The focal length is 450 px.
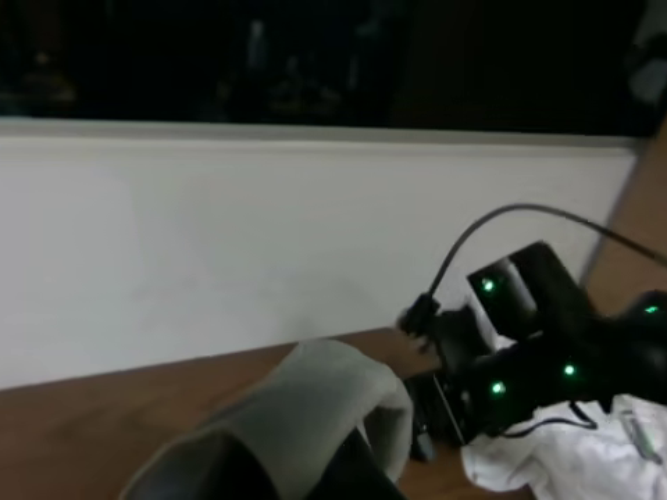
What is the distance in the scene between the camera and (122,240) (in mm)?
587

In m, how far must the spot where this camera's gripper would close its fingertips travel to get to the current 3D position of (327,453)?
0.031

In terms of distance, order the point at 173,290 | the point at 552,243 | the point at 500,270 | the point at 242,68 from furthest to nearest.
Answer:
the point at 552,243
the point at 173,290
the point at 242,68
the point at 500,270

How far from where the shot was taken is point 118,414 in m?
0.612

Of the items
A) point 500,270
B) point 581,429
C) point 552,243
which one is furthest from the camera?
point 552,243

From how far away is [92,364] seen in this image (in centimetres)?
65.7

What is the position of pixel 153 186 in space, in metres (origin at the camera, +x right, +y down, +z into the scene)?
(-0.234, -0.082, 0.571)

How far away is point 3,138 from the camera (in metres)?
0.476

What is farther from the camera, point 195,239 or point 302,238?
point 302,238

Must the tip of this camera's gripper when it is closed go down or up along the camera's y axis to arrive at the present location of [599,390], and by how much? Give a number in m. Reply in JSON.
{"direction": "down", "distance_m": 0.069}

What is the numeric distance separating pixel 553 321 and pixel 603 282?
832 mm

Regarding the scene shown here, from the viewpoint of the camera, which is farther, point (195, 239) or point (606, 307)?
point (606, 307)

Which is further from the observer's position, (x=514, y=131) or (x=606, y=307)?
(x=606, y=307)

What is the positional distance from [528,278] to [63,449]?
0.582 m

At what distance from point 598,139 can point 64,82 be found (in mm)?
952

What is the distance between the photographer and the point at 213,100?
1.994ft

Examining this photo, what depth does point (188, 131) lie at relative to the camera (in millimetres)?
586

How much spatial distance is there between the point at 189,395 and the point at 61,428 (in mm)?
174

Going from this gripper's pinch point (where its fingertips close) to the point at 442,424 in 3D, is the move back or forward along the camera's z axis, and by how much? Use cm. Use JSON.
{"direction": "forward", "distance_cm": 30.0}

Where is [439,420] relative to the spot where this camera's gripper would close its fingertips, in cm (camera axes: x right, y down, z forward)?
(9.9, 11.3, 30.1)

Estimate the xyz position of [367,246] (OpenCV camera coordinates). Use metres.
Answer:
(0.056, -0.006, 0.780)

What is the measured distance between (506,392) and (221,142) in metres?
0.438

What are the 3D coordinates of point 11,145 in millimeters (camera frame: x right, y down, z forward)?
(-363, -118, 481)

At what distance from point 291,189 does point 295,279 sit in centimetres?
16.2

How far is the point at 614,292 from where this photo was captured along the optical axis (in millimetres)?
1040

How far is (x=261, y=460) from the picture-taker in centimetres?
6.2

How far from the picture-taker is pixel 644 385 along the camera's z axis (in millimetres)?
311
